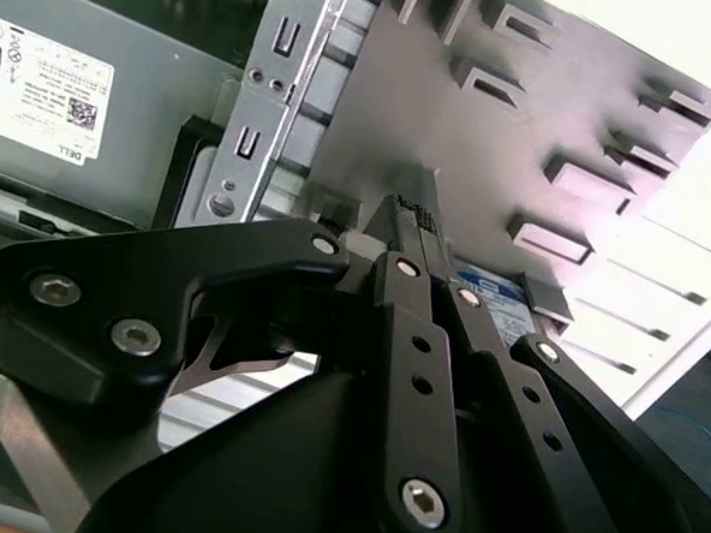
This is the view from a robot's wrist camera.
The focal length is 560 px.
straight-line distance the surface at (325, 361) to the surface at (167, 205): 5 inches
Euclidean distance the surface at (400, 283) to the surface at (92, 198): 6 inches
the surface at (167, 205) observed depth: 8 inches
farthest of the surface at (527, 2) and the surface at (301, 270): the surface at (527, 2)
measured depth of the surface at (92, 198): 9 inches
